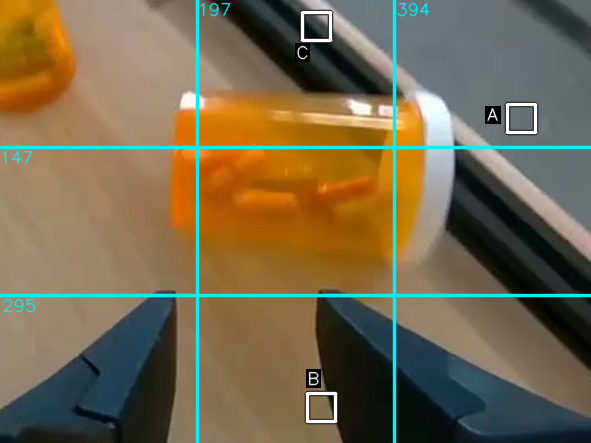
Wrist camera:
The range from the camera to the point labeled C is 0.227 m.
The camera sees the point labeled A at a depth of 1.201 m.
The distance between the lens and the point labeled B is 0.182 m.
